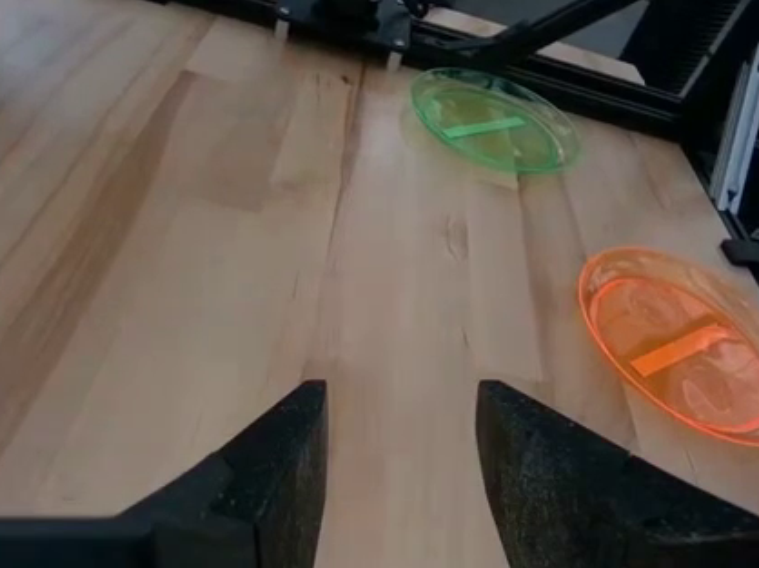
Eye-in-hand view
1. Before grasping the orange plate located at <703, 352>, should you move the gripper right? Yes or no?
yes
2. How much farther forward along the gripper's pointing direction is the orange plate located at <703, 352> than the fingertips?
about 0.250 m
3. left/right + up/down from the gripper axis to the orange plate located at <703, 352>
right: 0.212 m / down: 0.099 m
